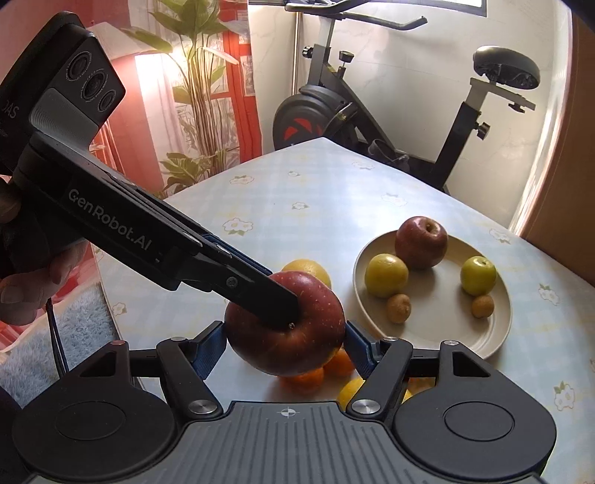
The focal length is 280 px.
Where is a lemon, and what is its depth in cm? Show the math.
Location: (387, 273)
Edges: (379, 297), (393, 255)
Size in pixels = √((393 − 379)² + (297 − 255)²) = 44 px
True size ≈ 4.6 cm
Distance from the camera = focal length × true size ÷ size in pixels = 280 × 4.6 ÷ 44 = 29.3 cm
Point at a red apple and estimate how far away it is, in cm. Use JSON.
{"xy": [298, 350], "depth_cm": 12.0}
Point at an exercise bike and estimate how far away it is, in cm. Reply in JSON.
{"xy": [325, 108], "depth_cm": 94.9}
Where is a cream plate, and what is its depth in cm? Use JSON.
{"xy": [441, 308], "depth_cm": 27.7}
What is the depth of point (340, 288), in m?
0.314
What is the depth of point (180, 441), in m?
0.045
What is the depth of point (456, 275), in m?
0.309
